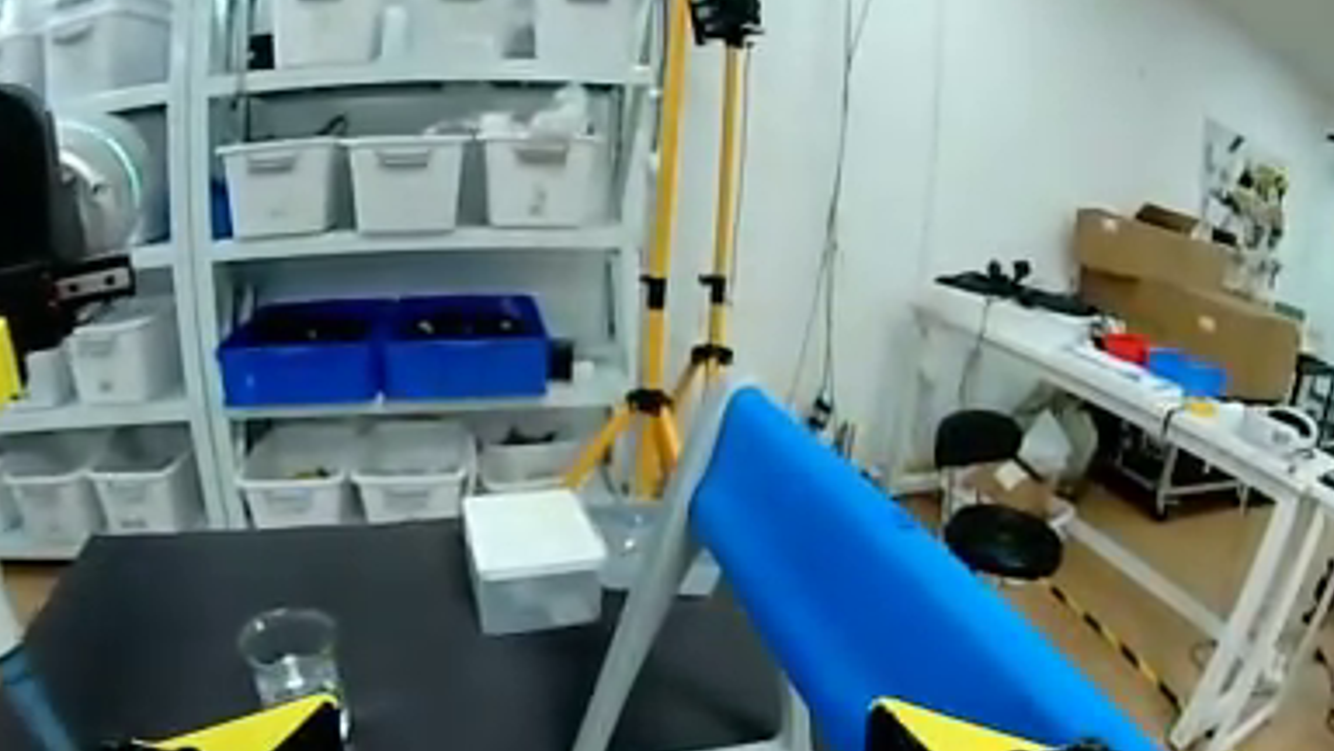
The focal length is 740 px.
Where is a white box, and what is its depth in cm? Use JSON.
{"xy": [536, 544], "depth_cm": 59.4}
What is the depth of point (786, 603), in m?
0.25
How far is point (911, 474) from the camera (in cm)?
275.1
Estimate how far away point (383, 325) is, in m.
2.02
